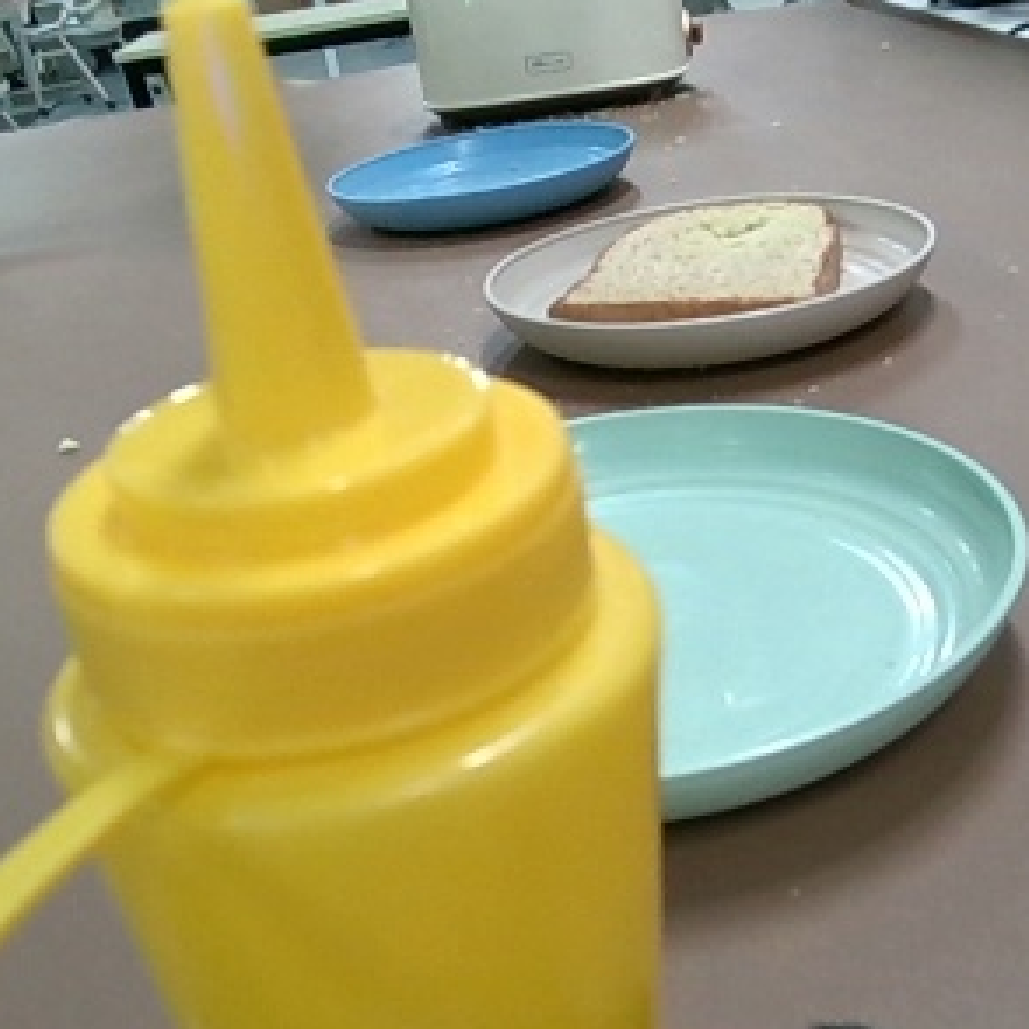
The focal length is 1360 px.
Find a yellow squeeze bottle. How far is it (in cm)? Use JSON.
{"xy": [341, 593], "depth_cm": 8.7}
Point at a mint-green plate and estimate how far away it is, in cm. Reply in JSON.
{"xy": [841, 565], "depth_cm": 37.2}
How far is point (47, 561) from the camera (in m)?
0.46
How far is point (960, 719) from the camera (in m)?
0.31
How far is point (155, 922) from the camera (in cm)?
10.5
